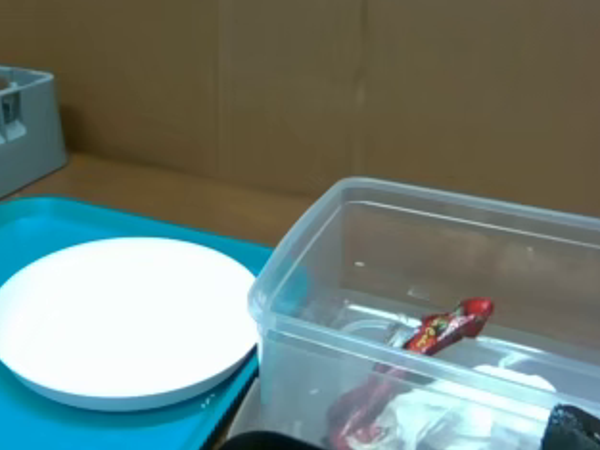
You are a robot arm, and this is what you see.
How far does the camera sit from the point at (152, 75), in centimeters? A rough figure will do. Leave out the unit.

66

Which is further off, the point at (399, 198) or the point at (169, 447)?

point at (399, 198)

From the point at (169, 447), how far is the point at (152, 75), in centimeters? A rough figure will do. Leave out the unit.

44

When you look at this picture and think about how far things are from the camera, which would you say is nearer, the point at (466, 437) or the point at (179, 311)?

point at (466, 437)

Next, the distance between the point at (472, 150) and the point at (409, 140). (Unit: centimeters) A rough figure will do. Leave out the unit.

6

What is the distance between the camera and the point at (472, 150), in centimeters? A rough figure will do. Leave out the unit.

59

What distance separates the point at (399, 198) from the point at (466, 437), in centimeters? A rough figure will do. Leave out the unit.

18

